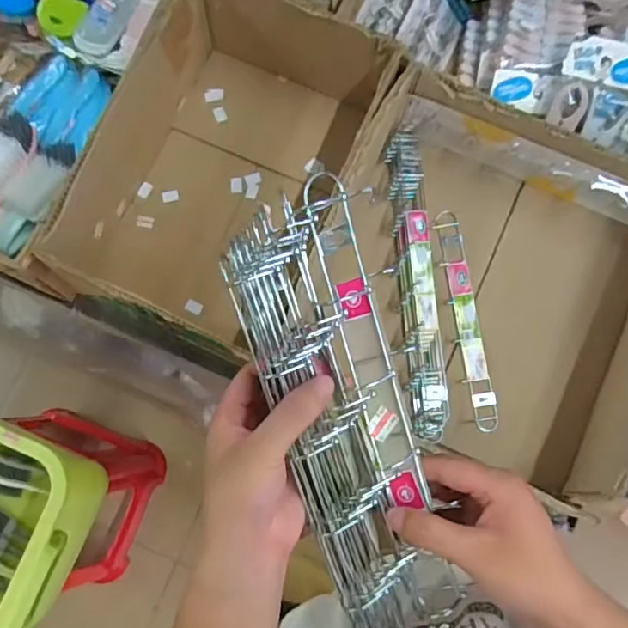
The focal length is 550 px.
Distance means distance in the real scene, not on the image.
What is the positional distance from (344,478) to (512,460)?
45.3 centimetres

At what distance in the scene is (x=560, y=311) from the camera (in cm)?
78.8

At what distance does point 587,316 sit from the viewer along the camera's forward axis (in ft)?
2.594

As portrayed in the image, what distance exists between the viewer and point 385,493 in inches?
15.14

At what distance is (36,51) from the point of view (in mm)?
831

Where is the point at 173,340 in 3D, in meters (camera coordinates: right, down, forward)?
(-0.204, 0.041, 0.795)

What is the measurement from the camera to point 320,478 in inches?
14.27

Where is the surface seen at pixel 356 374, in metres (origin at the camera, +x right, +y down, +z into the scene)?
(0.030, 0.045, 0.390)

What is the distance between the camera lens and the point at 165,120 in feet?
2.757

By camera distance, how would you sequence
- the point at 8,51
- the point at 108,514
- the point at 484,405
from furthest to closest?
the point at 108,514
the point at 8,51
the point at 484,405

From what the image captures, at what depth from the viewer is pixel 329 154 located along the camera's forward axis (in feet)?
2.768

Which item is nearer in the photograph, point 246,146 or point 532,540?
point 532,540

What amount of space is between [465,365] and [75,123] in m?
0.649

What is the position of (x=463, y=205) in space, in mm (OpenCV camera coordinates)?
(220, -156, 831)

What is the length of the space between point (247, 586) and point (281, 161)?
0.656 metres

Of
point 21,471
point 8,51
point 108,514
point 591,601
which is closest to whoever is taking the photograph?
point 591,601

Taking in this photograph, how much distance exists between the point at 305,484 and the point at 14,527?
2.778 ft

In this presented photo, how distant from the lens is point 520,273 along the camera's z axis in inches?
31.58

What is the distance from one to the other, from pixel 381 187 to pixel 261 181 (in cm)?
17.8

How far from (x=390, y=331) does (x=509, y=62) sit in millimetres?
413

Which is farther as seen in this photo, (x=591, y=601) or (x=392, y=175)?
(x=392, y=175)

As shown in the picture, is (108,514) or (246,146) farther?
(108,514)

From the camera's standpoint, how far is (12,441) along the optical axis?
731 millimetres
